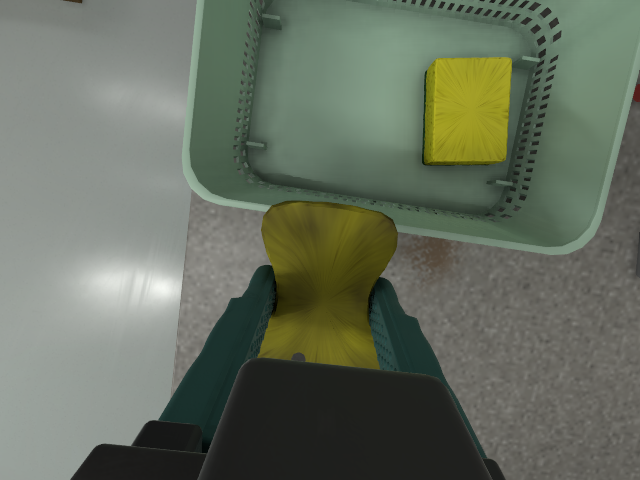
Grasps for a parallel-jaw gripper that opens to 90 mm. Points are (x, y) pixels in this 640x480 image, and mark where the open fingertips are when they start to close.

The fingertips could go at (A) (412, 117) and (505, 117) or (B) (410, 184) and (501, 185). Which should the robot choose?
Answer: A

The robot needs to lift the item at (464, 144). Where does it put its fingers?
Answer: [[413, 126], [497, 164]]

